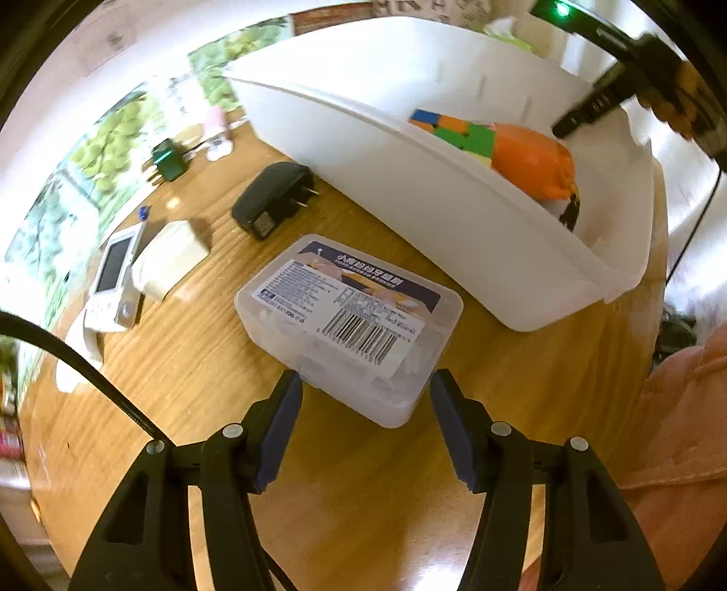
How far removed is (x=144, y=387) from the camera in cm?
14.9

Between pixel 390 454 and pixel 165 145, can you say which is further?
pixel 165 145

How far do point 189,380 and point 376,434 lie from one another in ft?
0.400

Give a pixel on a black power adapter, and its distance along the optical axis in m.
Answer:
(273, 200), 0.176 m

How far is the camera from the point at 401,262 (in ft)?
0.571

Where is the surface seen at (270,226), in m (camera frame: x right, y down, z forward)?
(-0.066, -0.055, 0.187)

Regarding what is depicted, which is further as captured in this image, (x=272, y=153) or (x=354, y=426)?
(x=272, y=153)

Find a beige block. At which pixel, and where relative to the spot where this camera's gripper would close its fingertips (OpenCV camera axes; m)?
(171,257), offset (-0.139, -0.068, 0.035)

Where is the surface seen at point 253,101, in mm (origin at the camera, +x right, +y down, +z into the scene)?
(-90, -165, 171)

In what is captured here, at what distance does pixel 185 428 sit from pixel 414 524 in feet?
0.488

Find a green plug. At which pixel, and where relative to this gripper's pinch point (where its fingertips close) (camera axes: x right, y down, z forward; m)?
(166, 159), offset (-0.202, -0.183, 0.075)

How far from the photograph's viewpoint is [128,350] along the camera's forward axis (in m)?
0.160

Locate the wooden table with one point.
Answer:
[182, 364]

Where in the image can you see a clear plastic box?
[350,323]

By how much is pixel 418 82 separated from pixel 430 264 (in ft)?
0.890

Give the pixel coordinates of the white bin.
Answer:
[409,150]

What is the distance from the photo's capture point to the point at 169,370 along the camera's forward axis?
6.05 inches

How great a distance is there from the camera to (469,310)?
15.9 centimetres

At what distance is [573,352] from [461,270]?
0.097 m

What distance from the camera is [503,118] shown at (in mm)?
233

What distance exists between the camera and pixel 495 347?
0.491 ft

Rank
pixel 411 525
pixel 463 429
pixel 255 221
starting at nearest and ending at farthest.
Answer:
pixel 463 429
pixel 411 525
pixel 255 221

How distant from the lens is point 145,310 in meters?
0.172
